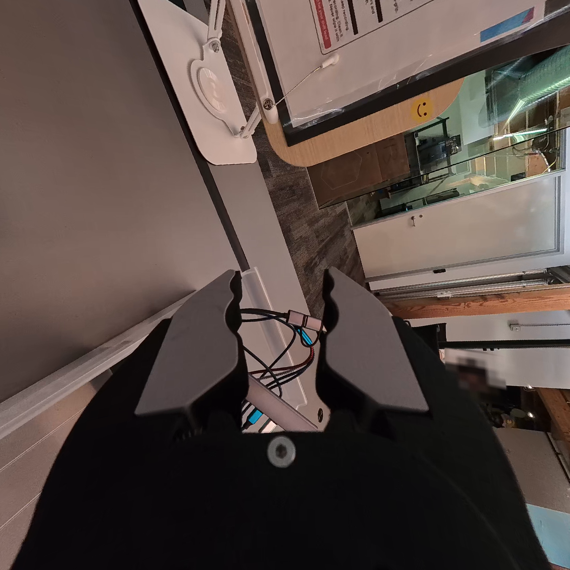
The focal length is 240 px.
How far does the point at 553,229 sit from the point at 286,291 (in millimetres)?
4156

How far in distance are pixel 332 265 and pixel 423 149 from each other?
231.4 centimetres

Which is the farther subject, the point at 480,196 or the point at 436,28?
the point at 480,196

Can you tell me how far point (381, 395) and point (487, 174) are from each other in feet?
15.33

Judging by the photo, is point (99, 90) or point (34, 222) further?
point (99, 90)

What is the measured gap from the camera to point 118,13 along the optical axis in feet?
0.94

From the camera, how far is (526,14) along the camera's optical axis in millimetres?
242

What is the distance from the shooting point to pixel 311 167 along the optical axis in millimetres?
2589

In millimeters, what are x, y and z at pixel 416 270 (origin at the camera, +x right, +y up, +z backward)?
(2111, 241, -3851)

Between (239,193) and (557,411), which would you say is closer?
(239,193)

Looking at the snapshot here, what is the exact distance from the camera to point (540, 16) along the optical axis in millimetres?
242

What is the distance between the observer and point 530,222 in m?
3.01

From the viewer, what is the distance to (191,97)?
364mm

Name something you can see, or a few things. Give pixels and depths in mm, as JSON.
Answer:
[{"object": "white tray", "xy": [256, 293], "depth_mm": 295}, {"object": "table", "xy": [92, 154], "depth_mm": 244}, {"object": "grey usb-c connector", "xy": [303, 321], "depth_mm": 291}, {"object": "silver hub", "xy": [277, 407], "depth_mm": 241}, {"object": "framed board", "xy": [401, 46], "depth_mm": 264}]

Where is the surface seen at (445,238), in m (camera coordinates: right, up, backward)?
(2.338, 0.671, -3.477)

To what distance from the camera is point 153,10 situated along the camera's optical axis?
324 millimetres

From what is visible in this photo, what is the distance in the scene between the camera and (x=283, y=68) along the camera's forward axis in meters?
0.28

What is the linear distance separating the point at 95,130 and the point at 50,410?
26.8cm
